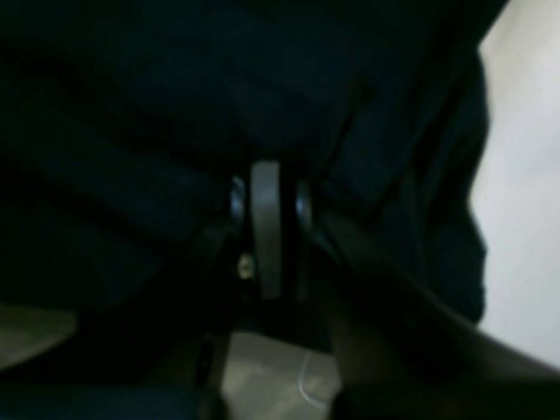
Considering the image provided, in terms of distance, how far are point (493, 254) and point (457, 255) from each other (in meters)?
0.043

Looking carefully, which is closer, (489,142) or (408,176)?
(408,176)

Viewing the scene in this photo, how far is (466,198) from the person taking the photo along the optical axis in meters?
0.114

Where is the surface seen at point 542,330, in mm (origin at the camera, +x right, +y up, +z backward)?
(129, -59, -155)

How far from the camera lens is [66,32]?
0.318 feet

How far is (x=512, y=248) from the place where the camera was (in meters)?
0.146

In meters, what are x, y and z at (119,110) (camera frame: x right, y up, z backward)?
(-0.052, 0.032, -0.103)

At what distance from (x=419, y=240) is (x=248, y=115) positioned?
7.2 cm

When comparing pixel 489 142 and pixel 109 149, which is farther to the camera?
pixel 489 142

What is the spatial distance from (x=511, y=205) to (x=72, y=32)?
18.1 cm

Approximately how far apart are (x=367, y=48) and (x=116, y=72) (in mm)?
80

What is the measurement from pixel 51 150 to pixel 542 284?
0.212 m

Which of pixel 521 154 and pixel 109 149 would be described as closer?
pixel 109 149

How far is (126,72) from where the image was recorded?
0.100 m

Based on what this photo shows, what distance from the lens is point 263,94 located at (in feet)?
0.336

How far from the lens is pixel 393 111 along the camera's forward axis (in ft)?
0.344

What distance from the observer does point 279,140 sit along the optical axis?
10.6 cm

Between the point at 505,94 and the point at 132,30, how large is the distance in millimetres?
147

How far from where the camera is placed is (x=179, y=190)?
0.354 feet

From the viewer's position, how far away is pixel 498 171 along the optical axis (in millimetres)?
140

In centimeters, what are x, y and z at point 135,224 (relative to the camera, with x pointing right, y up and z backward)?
(-4.9, -0.5, -10.8)
